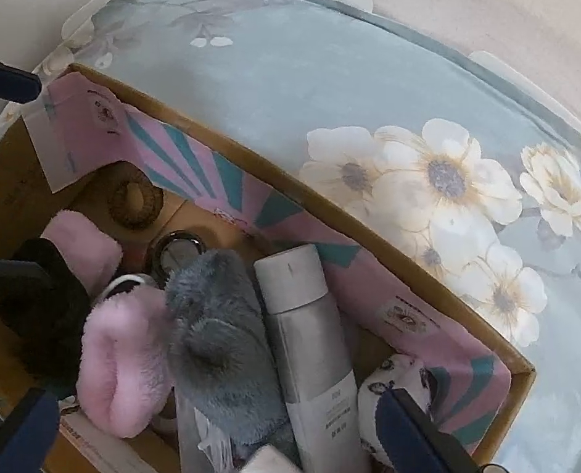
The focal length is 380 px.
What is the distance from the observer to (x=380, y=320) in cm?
19.6

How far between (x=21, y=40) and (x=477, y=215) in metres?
0.50

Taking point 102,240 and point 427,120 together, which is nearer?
point 102,240

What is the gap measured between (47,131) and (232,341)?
0.18 meters

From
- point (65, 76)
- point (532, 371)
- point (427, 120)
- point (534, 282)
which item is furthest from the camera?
point (427, 120)

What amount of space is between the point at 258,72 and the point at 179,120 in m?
0.16

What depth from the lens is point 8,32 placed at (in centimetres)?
30.8

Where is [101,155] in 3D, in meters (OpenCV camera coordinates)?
(-0.133, -0.063, 0.246)

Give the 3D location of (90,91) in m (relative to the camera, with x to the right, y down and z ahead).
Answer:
(-0.120, -0.096, 0.203)

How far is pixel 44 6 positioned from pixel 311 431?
512mm

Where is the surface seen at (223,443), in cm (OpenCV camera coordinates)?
(-3.0, 10.1, 16.5)

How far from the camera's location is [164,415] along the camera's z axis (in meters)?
0.20

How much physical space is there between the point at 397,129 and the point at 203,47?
0.19 metres

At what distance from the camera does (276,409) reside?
6.27 inches

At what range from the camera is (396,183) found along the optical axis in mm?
264

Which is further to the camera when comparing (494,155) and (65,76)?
(494,155)

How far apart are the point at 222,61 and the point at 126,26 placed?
0.466ft

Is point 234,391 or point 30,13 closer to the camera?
point 234,391

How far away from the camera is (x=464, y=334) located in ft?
0.50

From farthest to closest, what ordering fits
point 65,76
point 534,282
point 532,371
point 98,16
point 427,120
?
point 98,16
point 427,120
point 534,282
point 65,76
point 532,371

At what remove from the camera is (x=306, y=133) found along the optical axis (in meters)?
0.28

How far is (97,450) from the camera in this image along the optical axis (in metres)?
0.14

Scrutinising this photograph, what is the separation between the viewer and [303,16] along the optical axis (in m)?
0.34
